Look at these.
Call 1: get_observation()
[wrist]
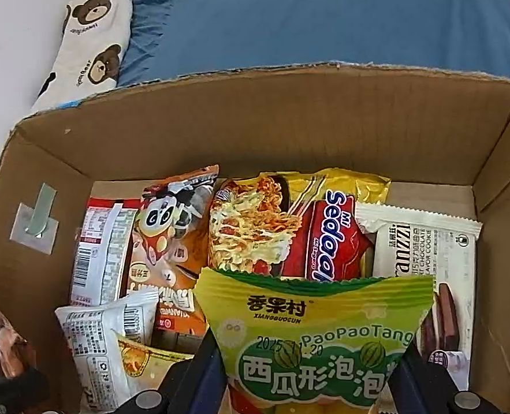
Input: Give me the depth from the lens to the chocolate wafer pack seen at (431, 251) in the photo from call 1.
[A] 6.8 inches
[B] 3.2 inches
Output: A
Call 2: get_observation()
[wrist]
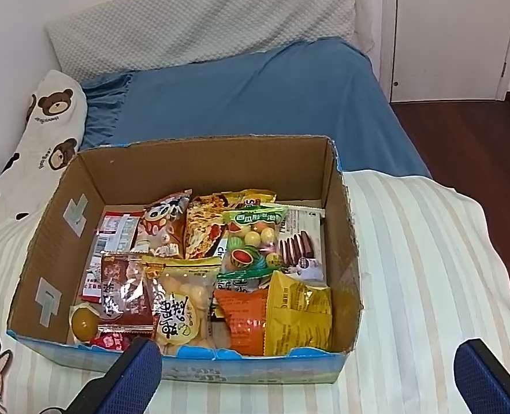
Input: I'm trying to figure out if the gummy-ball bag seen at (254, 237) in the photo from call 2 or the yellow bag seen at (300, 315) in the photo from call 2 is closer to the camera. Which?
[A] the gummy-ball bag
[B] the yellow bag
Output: B
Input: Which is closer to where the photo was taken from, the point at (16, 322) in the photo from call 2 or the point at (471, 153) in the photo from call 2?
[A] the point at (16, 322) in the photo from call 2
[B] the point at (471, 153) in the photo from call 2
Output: A
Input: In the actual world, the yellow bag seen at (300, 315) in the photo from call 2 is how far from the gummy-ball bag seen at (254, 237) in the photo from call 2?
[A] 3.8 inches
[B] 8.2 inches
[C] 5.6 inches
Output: A
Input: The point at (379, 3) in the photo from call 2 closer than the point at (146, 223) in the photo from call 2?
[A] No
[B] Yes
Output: A
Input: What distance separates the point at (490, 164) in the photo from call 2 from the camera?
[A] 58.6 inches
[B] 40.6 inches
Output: A
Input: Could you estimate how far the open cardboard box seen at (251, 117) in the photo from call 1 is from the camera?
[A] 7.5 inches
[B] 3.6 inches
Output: A
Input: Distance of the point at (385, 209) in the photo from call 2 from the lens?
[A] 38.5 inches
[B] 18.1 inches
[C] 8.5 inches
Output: B
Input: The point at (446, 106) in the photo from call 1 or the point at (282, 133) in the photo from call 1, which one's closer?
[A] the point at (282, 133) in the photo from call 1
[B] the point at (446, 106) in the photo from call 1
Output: B
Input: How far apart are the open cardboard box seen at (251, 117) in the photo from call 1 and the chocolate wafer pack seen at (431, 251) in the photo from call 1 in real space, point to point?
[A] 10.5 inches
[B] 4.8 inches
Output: B
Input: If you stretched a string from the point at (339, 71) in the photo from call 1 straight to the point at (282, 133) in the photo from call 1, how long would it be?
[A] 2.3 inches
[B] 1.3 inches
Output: A
